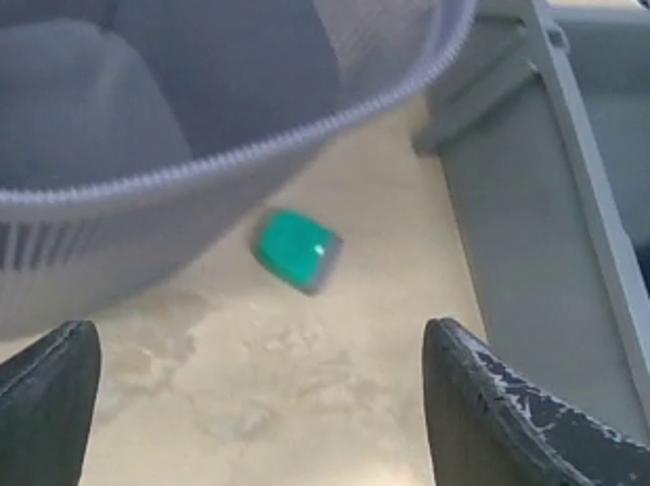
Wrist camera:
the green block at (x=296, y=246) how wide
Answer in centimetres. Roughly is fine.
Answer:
Close to 6 centimetres.
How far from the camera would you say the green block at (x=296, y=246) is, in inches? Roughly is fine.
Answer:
The depth is 22 inches.
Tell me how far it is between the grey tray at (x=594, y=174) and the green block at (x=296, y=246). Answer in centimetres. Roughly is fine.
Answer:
They're about 20 centimetres apart.
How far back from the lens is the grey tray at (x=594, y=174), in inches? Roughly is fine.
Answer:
Its depth is about 19 inches.
